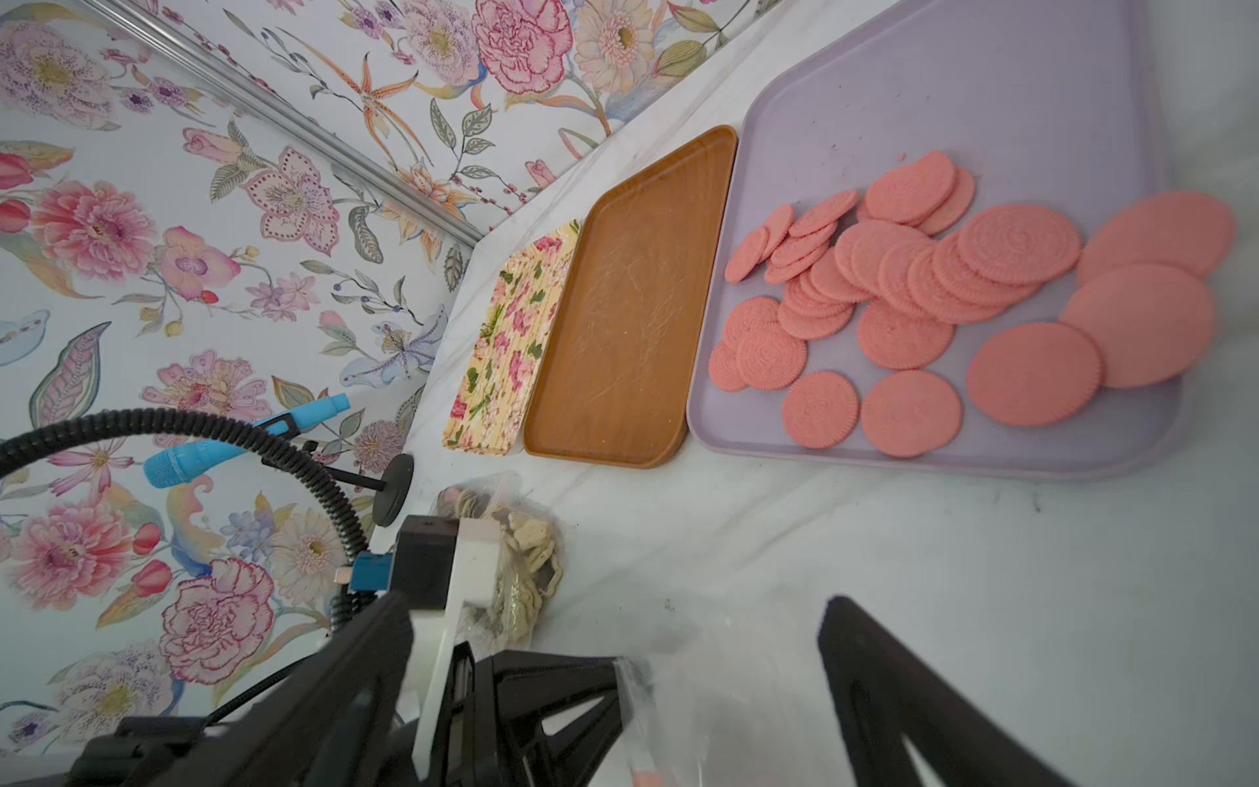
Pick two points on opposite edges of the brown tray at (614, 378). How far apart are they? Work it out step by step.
Real span ≈ 30.3 cm
Edge pixels: (598, 462), (651, 166)
Span in pixels = sqrt((651 - 598)^2 + (462 - 166)^2) = 301 px
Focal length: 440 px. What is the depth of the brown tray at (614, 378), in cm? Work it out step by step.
Distance from the camera = focal length * real span / span in pixels = 440 * 30.3 / 301 = 44.3 cm
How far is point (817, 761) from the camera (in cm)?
19.7
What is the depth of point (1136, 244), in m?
0.17
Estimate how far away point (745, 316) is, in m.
0.31
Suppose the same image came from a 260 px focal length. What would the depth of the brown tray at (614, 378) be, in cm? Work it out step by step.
Distance from the camera = focal length * real span / span in pixels = 260 * 30.3 / 301 = 26.2 cm
